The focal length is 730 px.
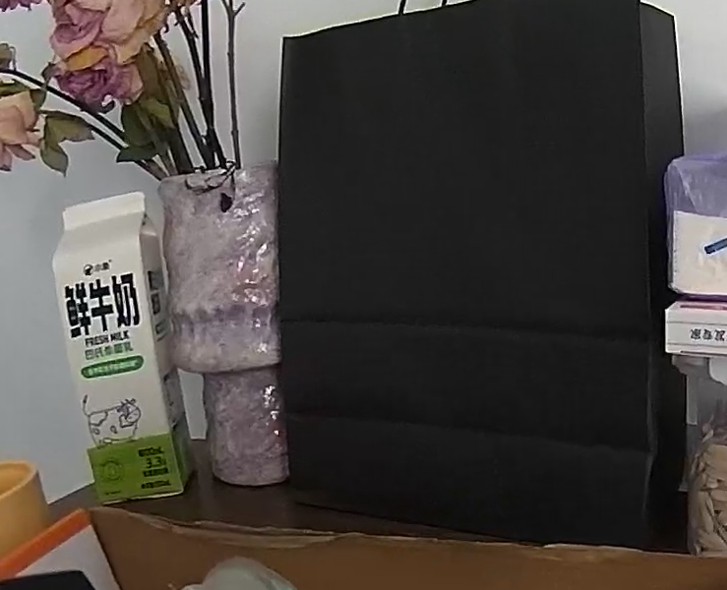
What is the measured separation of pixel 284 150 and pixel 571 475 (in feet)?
0.92

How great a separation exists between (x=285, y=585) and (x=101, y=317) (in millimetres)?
312

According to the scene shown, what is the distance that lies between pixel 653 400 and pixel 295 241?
25.4cm

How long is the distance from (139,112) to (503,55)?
258 mm

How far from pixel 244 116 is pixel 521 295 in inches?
12.91

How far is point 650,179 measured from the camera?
0.35 metres

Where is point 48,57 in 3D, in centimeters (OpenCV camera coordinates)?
(-38.6, -30.8, 80.7)

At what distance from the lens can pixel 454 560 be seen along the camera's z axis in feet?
0.86

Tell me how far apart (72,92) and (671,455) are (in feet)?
1.48

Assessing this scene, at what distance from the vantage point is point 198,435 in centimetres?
62.0

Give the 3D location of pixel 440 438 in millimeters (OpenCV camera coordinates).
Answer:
(46, 87, 436)

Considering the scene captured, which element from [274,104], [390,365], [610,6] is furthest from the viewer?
[274,104]

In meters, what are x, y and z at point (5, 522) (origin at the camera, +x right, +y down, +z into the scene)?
(-0.205, 0.111, 0.361)

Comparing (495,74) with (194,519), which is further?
(194,519)

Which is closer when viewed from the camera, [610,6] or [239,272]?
[610,6]

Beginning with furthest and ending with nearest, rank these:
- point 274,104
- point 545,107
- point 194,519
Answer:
point 274,104 > point 194,519 > point 545,107

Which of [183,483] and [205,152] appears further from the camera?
[183,483]

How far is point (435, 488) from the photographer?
0.44 m

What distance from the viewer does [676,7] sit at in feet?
1.42

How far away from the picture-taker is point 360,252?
464 millimetres

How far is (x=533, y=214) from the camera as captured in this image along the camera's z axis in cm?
39.0

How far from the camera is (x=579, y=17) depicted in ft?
1.19

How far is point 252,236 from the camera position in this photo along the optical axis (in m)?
0.51
